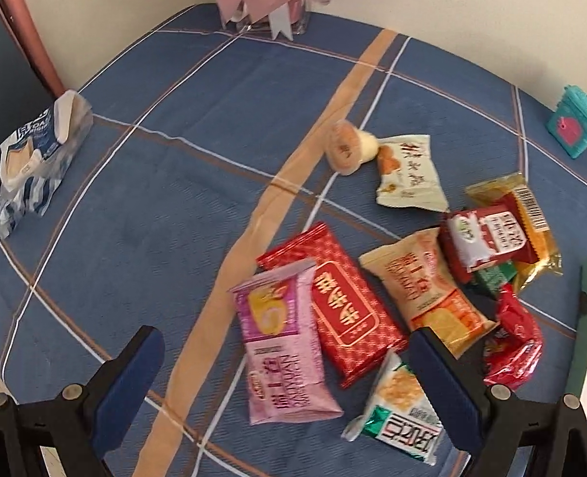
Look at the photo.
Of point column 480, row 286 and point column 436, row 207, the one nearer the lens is point column 480, row 286.
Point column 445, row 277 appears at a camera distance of 19cm.
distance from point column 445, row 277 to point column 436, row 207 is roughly 7cm
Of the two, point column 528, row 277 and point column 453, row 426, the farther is point column 528, row 277.
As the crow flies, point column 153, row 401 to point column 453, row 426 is 20cm.
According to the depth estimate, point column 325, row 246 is 22cm from the camera.
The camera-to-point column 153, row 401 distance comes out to 18cm.
